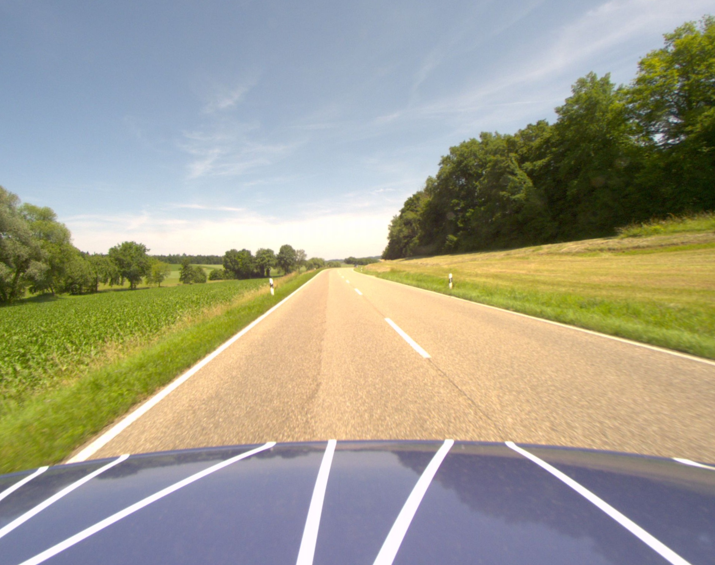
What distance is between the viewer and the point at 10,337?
1732 cm

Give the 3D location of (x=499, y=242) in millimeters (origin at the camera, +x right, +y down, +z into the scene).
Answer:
(21601, -6251, 54644)

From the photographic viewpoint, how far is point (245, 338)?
8.07m

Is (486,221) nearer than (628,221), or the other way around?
(628,221)

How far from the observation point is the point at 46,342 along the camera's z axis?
13.7 metres

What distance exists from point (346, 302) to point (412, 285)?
937 centimetres

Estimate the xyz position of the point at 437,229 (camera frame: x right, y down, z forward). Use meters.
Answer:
(17.55, -12.09, 78.61)

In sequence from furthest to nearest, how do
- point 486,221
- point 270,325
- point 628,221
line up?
point 486,221, point 628,221, point 270,325

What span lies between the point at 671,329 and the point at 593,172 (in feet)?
121

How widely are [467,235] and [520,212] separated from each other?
1788cm

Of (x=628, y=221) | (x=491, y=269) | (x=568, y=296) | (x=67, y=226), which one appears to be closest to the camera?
(x=568, y=296)

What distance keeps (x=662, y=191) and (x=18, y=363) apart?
45.9 meters

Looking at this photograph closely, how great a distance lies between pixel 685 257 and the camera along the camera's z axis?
17.8m

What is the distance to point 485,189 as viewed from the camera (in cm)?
5923

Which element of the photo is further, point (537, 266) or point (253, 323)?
point (537, 266)

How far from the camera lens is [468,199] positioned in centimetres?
6812

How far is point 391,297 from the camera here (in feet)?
53.3

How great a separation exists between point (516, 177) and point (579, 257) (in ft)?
90.5

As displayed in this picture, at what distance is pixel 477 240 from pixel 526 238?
39.0 feet

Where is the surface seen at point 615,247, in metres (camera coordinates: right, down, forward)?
(16.98, -2.35, 24.17)

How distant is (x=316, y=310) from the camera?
12687 mm

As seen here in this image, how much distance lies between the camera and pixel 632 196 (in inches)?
1388

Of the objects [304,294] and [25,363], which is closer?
[25,363]
